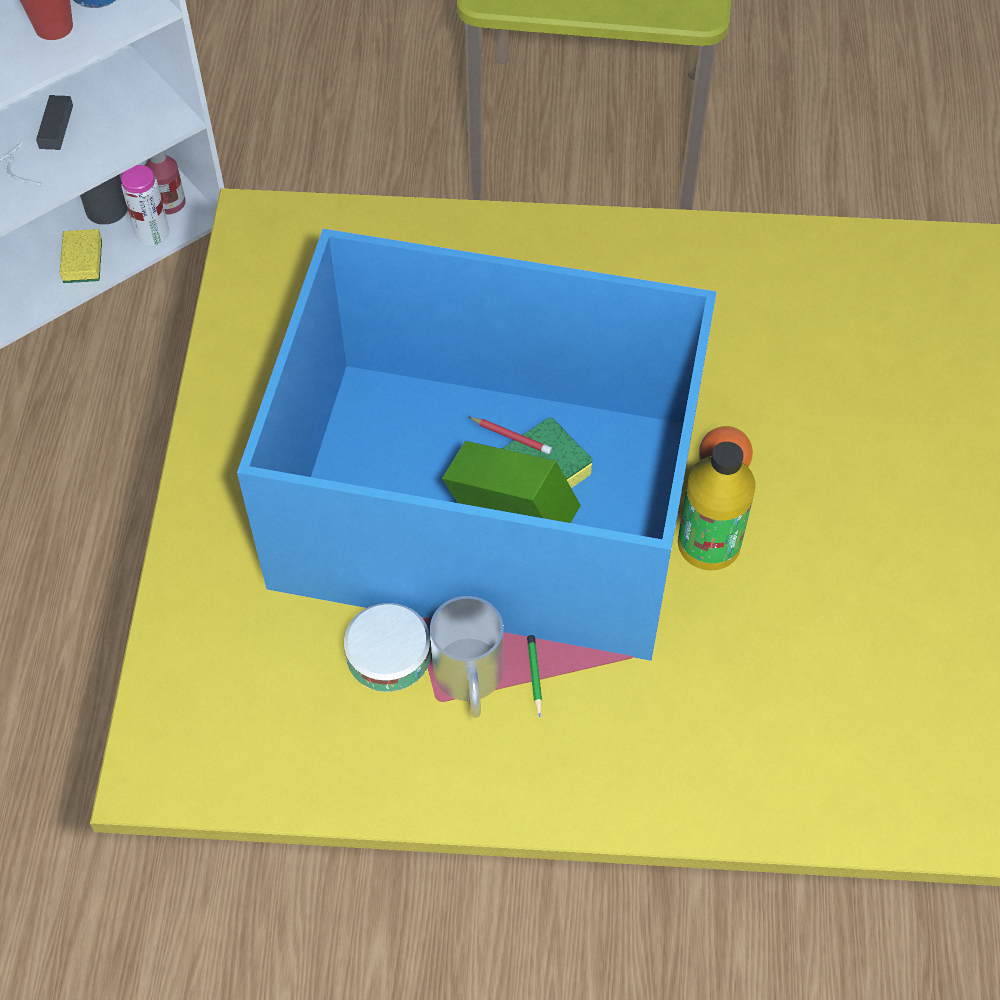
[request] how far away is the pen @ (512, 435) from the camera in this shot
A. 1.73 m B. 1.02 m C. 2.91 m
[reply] A
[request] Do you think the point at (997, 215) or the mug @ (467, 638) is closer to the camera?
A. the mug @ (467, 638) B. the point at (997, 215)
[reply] A
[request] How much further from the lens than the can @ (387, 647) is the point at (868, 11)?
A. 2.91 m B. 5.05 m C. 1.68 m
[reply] C
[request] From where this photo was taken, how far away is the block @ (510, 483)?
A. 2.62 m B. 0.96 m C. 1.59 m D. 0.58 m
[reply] C
